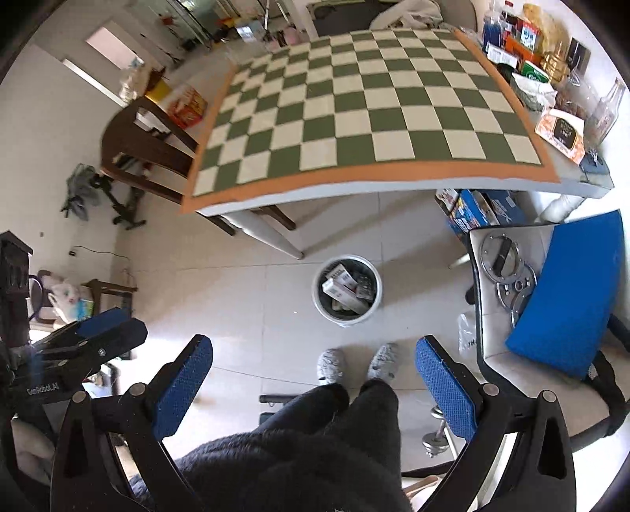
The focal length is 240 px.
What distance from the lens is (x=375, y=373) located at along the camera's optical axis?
0.91 metres

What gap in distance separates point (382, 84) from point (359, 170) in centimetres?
27.7

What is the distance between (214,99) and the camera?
6.173 ft

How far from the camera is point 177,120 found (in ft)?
5.74

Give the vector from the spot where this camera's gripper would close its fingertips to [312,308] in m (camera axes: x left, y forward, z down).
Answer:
(0.008, 1.011, 0.161)

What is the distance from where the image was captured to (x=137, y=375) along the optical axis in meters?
1.45

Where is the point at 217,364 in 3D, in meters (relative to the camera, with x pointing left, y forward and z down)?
(0.554, 1.236, 0.557)

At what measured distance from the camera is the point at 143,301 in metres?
1.55

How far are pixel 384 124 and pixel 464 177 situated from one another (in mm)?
193

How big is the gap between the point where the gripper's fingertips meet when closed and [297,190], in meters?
0.36

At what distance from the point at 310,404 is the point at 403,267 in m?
0.71

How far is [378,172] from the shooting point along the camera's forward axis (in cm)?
39.9

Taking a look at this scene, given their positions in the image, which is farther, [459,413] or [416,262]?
[416,262]

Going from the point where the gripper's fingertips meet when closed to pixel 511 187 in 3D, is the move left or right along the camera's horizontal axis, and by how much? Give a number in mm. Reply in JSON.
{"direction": "right", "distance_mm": 392}

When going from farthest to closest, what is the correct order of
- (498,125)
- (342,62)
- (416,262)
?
(416,262), (342,62), (498,125)

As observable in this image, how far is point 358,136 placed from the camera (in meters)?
0.43

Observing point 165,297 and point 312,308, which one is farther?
point 165,297

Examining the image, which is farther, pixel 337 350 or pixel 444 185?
pixel 337 350

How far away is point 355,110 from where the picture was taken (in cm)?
44.4

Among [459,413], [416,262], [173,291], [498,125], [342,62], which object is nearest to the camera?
[459,413]

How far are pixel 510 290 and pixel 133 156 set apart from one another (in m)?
1.38

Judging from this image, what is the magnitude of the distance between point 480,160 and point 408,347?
842 millimetres

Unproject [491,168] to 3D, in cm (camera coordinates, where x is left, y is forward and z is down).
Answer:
(-33.0, 33.2, -18.3)

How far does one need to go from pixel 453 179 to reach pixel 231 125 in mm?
569

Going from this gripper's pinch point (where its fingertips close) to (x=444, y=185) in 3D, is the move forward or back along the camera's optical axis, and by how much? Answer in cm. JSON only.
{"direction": "forward", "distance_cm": 25.4}

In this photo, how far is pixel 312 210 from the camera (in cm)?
124.9

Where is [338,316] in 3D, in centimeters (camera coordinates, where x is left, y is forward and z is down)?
(-9.3, 87.1, 17.8)
